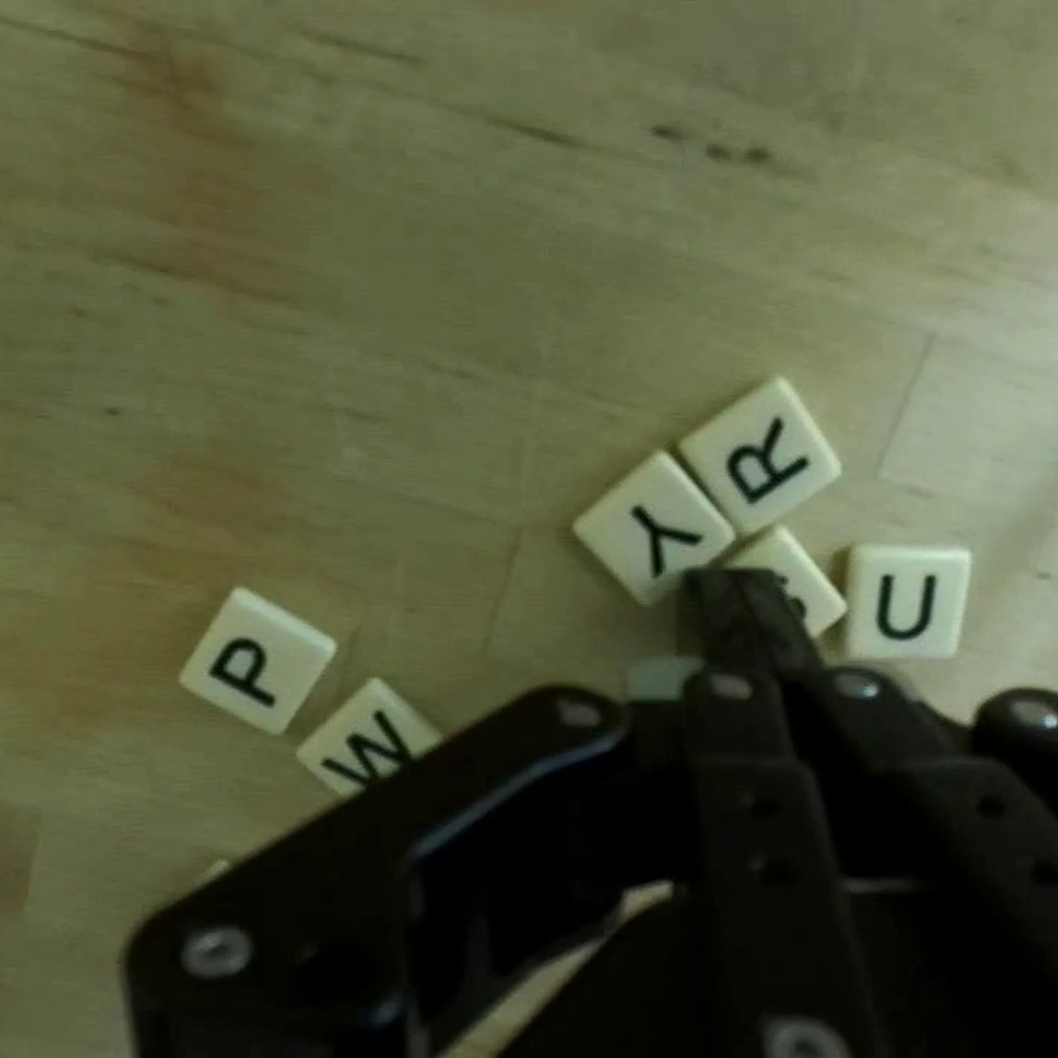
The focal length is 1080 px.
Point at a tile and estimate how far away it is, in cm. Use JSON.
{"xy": [794, 573], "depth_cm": 17.3}
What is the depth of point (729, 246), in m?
0.158
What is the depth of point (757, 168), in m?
0.155
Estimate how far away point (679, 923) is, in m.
0.089
